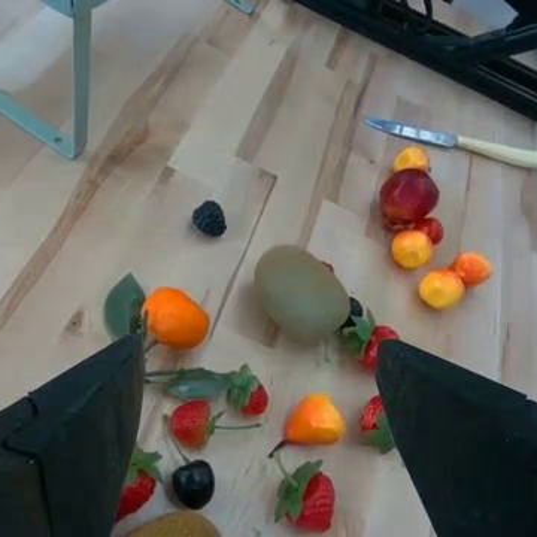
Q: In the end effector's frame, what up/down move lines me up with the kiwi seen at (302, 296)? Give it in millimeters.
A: 67 mm down
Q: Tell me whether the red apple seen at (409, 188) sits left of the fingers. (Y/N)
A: N
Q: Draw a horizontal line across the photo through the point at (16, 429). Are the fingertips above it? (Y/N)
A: Y
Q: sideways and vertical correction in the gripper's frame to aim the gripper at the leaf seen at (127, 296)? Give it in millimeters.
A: 72 mm to the left, then 69 mm down
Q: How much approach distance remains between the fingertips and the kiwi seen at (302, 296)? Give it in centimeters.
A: 19.7 cm
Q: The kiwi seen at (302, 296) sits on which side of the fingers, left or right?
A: right
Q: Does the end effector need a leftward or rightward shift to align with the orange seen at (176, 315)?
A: left
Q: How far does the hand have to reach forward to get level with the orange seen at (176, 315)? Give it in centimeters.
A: 16.4 cm
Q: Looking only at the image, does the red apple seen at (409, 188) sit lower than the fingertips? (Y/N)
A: N
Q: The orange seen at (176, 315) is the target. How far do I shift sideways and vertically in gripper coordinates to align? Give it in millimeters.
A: 36 mm to the left, then 66 mm down
